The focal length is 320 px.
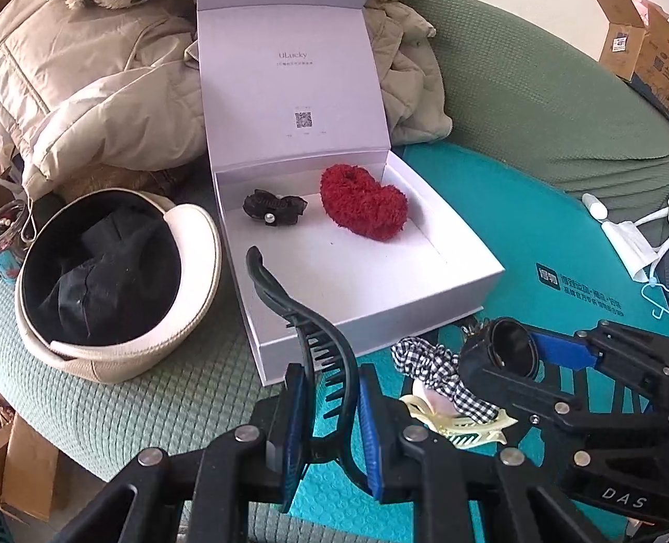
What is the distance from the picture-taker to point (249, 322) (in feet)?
0.67

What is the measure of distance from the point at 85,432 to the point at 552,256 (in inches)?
23.71

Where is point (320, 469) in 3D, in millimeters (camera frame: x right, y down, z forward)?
(-9, 138, 194)

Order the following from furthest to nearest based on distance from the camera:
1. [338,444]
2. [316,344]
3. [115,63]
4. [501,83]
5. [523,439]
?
[501,83] > [115,63] > [523,439] > [316,344] > [338,444]

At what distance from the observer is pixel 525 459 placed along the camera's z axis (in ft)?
0.20

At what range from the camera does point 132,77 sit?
0.23m

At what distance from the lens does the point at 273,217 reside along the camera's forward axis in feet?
1.11

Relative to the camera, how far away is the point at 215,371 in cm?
23.5

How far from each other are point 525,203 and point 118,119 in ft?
1.95

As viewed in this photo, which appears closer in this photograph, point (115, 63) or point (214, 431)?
point (214, 431)

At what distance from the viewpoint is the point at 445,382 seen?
211 millimetres

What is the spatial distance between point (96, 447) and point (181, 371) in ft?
0.36

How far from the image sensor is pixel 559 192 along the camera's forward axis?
1.800ft

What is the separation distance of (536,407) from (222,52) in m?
0.43

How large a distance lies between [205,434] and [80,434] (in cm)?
12.6

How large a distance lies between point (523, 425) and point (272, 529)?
0.749 feet

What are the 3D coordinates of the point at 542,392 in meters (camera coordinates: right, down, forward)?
(0.091, 0.051, 0.110)

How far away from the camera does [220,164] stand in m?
0.32

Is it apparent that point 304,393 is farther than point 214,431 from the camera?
No

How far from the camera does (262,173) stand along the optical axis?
0.35 metres

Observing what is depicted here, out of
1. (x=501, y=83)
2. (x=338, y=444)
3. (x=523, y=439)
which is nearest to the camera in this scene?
(x=338, y=444)

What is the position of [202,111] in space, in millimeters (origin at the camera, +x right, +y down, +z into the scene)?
(-146, -181, 306)

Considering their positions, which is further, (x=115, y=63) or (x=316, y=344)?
(x=115, y=63)
